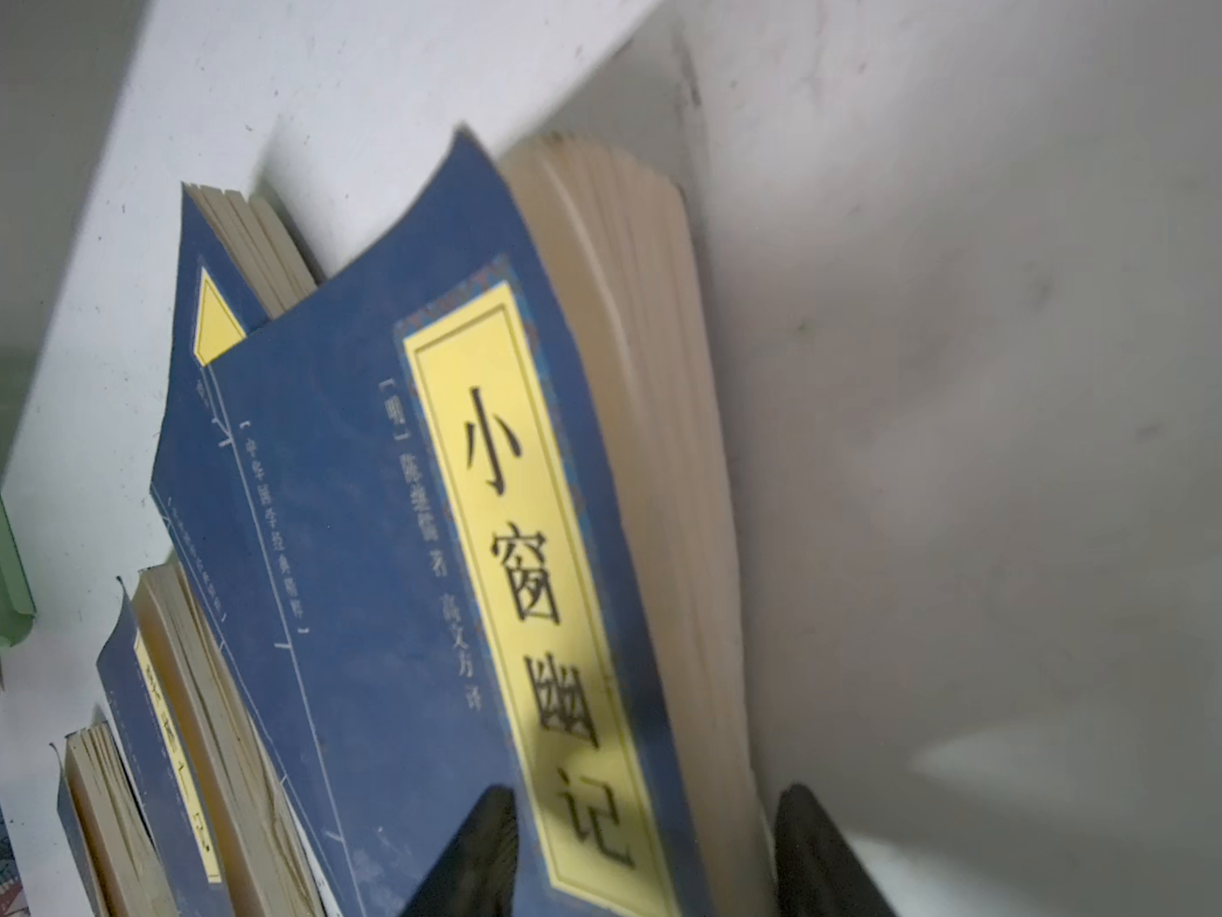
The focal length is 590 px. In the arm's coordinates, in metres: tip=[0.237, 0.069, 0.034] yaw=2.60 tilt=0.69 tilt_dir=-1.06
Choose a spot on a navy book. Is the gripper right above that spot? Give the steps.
Navy book: pixel (383, 482)
Spot straight below the gripper: (639, 814)
Error right in the image ≈ -0.052 m
Error up in the image ≈ 0.047 m
Image right, in the arm's axes = (cos(yaw), sin(yaw)) = (cos(2.60), sin(2.60)) = (-0.857, 0.516)
Image up, in the arm's axes = (-sin(yaw), cos(yaw)) = (-0.516, -0.857)
Move = error right * image right + error up * image up = -0.052 * (-0.857, 0.516) + 0.047 * (-0.516, -0.857) = (0.020, -0.067) m
Target = tip + move = (0.237, 0.069) + (0.020, -0.067) = (0.257, 0.002) m
Distance to move = sqrt(0.020^2 + (-0.067)^2) = 0.070 m
Lined up (within 0.02 m)? 0.070 >= 0.02, so no
